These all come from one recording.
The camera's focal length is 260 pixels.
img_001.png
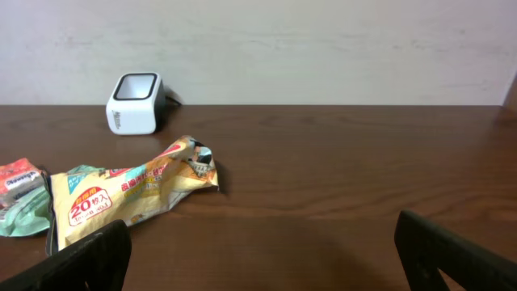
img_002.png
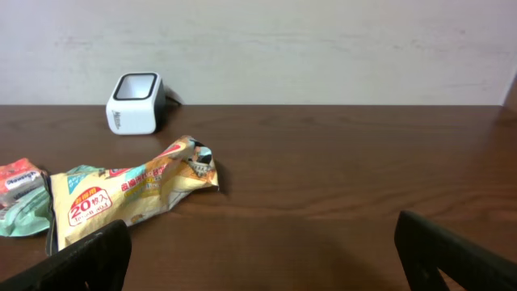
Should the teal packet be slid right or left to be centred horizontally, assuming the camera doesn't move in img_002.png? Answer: right
